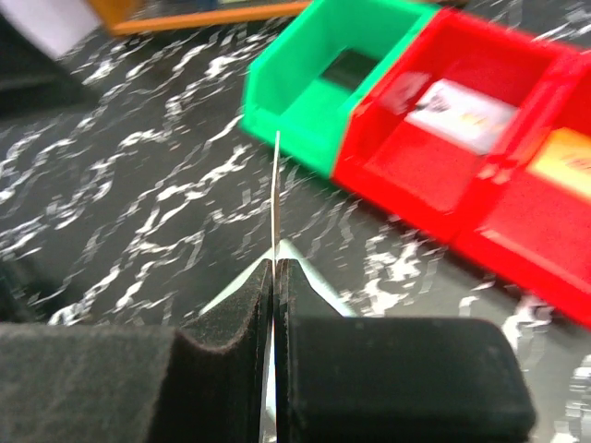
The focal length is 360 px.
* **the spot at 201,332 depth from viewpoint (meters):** 0.073
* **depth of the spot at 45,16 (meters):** 0.538
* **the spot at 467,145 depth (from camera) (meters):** 0.351
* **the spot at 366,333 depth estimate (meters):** 0.034
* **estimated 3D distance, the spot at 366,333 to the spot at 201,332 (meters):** 0.048
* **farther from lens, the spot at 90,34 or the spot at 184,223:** spot at 90,34
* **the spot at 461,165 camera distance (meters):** 0.346
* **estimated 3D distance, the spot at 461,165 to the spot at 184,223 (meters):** 0.287
